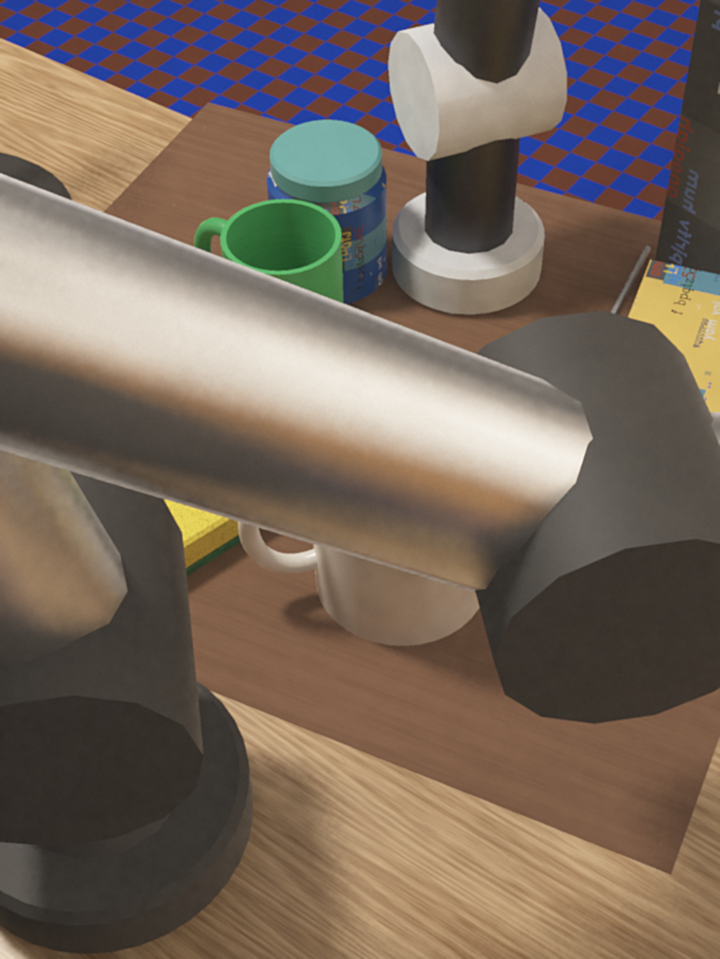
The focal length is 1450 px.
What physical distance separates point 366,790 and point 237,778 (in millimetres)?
67

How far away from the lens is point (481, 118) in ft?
2.60

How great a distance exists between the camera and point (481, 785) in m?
0.67

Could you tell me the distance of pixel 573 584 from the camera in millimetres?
460

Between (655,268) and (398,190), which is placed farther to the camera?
(398,190)

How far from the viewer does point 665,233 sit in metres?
0.86

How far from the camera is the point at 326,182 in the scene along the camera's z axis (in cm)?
82.8

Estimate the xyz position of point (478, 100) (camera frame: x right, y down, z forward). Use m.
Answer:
(0.064, -0.206, 0.787)

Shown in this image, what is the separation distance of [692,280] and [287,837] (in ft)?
1.26

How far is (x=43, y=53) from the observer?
8.143 ft

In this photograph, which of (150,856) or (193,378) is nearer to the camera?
(193,378)

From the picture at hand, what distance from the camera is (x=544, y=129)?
831mm

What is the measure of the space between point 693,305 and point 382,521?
1.311ft

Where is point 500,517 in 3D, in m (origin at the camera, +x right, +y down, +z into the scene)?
(0.045, 0.012, 0.466)

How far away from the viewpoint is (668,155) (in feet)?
7.41

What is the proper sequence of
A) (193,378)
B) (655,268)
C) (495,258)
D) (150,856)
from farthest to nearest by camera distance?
(495,258) > (655,268) > (150,856) > (193,378)

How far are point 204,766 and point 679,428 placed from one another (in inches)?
10.66

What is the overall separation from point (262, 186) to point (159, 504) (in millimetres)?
448

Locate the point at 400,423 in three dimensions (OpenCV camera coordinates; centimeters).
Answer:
(1.3, -1.7, 44.7)

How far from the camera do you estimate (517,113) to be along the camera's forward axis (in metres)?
0.80

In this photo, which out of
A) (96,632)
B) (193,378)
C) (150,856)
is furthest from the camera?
(150,856)

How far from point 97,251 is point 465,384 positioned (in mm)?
125

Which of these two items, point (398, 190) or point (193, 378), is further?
point (398, 190)
